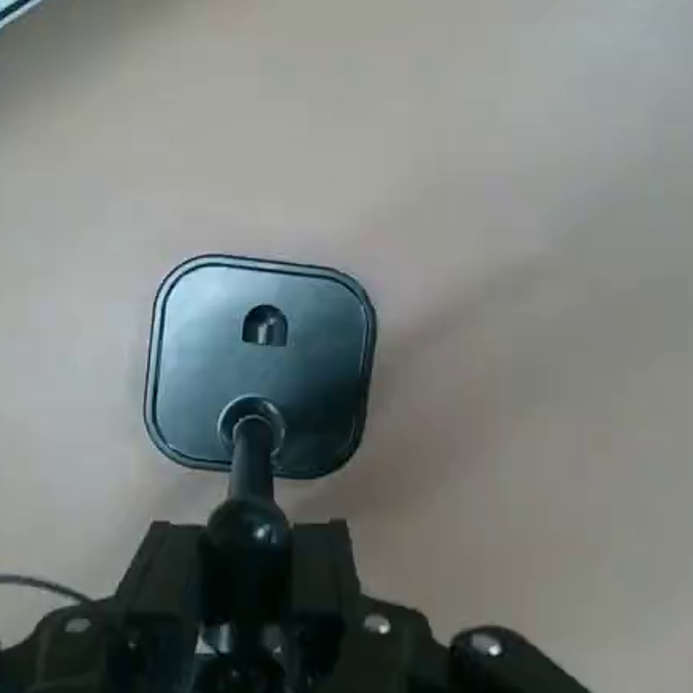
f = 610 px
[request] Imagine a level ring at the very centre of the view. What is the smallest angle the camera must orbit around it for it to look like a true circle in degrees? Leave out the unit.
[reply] 8
